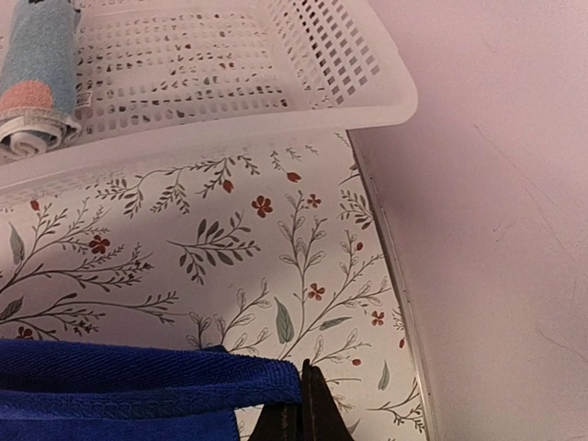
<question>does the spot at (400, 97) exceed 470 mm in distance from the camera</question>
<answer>Nope</answer>
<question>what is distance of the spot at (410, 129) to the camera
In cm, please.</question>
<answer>28.9 cm</answer>
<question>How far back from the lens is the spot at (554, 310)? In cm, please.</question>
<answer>17.3 cm</answer>
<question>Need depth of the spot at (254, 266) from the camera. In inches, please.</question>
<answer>8.9 in</answer>
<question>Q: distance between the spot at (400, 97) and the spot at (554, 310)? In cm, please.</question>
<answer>19.6 cm</answer>
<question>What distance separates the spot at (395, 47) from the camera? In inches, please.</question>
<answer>8.1 in</answer>
